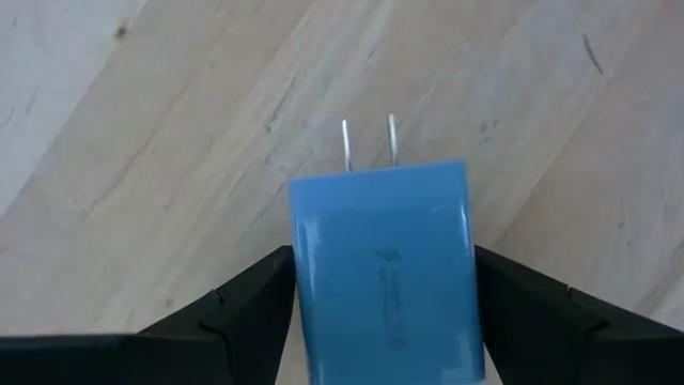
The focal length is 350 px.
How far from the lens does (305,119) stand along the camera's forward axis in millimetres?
109

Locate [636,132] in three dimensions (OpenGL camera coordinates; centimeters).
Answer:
(8.9, 1.9, -10.4)

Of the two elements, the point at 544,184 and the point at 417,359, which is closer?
the point at 417,359

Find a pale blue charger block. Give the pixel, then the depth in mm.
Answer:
(384,268), 84 mm

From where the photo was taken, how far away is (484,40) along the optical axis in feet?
0.347

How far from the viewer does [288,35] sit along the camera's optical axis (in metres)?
0.109

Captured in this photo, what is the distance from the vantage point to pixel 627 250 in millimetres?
105

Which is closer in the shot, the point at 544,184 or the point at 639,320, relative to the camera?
the point at 639,320

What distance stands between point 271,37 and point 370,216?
6.7cm

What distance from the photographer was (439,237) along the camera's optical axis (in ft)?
0.276

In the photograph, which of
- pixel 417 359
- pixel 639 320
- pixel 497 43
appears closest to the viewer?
pixel 639 320

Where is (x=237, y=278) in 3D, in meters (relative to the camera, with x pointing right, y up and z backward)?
(-0.025, -0.019, -0.081)

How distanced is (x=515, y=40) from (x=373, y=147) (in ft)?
0.179

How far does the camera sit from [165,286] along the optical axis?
11.2cm

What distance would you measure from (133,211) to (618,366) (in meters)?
0.127

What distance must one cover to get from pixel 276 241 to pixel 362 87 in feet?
0.182

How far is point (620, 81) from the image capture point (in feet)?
0.342

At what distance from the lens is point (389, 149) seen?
10.8cm
